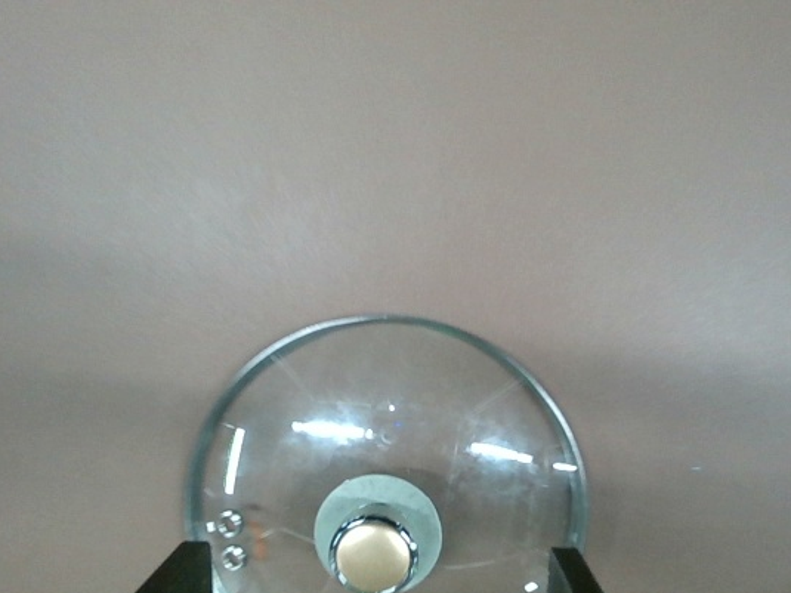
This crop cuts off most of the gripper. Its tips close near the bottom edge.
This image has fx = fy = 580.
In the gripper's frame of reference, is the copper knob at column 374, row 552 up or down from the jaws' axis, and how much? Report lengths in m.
0.046 down
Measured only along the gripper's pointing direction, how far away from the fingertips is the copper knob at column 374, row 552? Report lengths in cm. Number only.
12.4
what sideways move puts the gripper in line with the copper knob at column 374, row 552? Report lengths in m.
0.011 left
